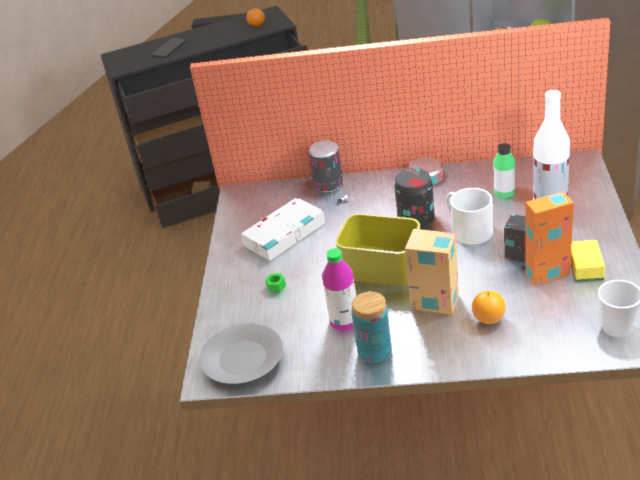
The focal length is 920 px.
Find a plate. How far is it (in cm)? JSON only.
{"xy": [241, 353], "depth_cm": 185.5}
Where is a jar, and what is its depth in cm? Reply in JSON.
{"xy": [415, 195], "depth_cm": 204.8}
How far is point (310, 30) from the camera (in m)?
4.79
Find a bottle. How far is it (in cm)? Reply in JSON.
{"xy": [504, 172], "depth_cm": 211.9}
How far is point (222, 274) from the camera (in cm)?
207.2
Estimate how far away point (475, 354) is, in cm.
177.3
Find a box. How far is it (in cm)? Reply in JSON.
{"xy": [548, 238], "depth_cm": 184.2}
